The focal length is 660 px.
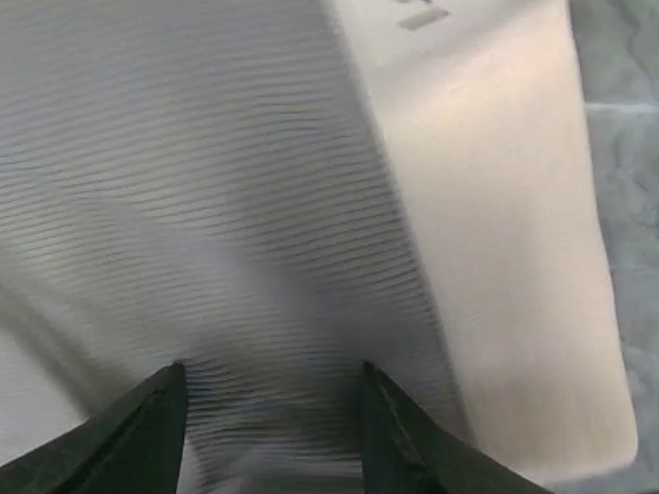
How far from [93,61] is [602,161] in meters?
0.100

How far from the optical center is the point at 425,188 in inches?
5.29

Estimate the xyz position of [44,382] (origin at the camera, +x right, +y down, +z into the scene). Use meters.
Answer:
(-0.074, 0.035, 0.166)

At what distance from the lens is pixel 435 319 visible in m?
0.148

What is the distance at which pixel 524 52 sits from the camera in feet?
0.396

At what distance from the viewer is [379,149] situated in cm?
13.1

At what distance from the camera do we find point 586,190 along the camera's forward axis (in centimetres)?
13.4

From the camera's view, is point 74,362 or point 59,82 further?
point 74,362

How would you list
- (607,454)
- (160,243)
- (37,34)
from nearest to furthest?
(37,34) < (160,243) < (607,454)

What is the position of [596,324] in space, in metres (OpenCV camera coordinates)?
(0.059, 0.017, 0.148)

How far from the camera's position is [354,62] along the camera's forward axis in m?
0.123

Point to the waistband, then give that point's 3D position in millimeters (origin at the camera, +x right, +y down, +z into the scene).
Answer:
[498,240], at (35, -1, 139)

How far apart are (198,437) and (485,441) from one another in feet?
0.240

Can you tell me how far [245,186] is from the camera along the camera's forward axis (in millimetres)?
137

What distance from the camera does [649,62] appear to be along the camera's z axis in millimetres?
123

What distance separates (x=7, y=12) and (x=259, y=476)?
0.125m

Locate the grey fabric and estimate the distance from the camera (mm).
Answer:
[77,154], 134 mm

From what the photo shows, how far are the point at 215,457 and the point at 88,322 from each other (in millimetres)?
50

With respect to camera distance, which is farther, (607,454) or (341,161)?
(607,454)
